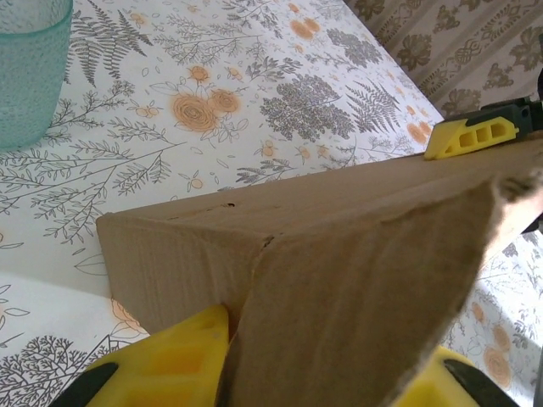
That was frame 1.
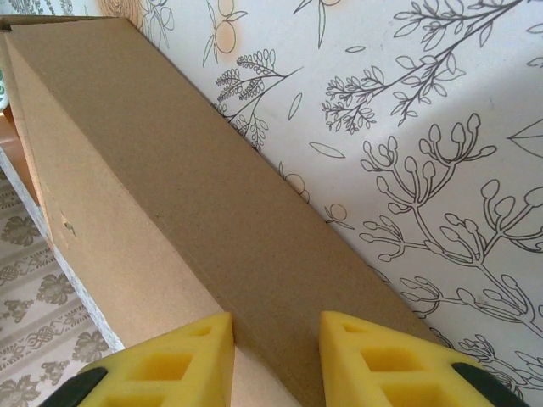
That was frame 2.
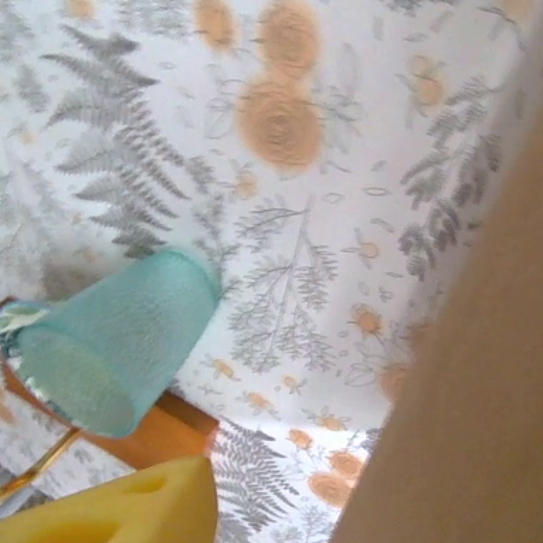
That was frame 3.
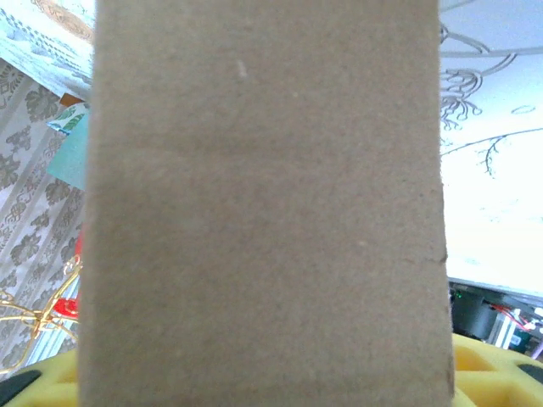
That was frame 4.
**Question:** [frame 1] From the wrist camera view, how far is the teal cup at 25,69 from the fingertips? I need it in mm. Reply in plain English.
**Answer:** approx 170 millimetres

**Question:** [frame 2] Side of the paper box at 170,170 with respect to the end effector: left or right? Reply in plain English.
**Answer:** Left.

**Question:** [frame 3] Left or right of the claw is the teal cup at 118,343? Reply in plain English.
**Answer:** The teal cup at 118,343? left.

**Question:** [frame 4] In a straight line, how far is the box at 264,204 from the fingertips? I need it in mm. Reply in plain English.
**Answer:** 57 millimetres away.

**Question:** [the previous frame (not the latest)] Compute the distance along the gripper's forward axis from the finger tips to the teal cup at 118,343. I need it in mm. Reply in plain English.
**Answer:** Something like 167 millimetres.

